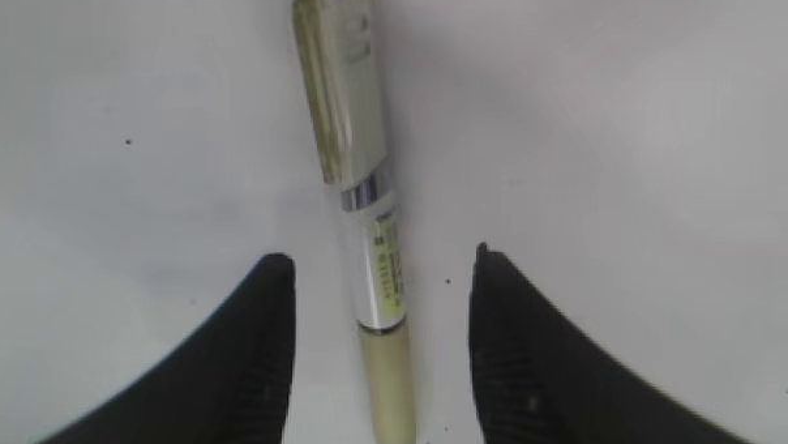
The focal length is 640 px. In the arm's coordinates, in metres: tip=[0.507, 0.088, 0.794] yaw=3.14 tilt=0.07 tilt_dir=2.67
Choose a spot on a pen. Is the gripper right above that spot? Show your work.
Pen: at (334, 7)
Where the gripper would land: (376, 235)
Gap right in the picture ≈ -0.008 m
Gap up in the picture ≈ 0.051 m
Picture right, in the arm's axes = (cos(yaw), sin(yaw)) = (cos(3.14), sin(3.14)) = (-1.000, 0.002)
Picture up, in the arm's axes = (-sin(yaw), cos(yaw)) = (-0.002, -1.000)
Move = gap right × picture right + gap up × picture up = -0.008 × (-1.000, 0.002) + 0.051 × (-0.002, -1.000) = (0.008, -0.051) m
Goal = tip + move = (0.507, 0.088) + (0.008, -0.051) = (0.515, 0.037) m
Length of the move = √(0.008² + (-0.051)²) = 0.052 m
Lined up (within 0.02 m)? 0.052 ≥ 0.02, so no
